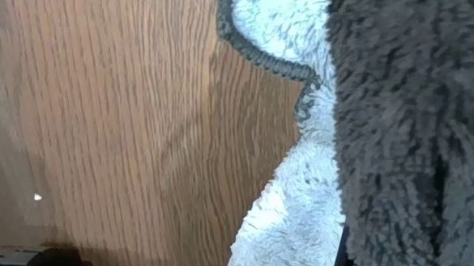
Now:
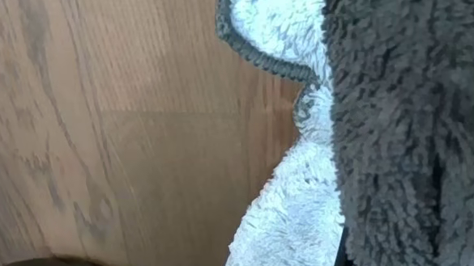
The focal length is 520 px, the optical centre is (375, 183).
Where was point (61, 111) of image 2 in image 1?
out of view
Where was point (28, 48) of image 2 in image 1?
out of view
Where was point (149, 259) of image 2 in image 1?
out of view
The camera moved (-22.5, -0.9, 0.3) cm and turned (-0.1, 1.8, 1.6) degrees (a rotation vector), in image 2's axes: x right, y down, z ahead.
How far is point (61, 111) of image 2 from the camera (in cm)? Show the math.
Match in image 1: out of view, so can't triangulate
Depth ~ 44.1 cm
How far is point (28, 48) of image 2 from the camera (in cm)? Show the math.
Match in image 1: out of view, so can't triangulate
Depth ~ 42.0 cm
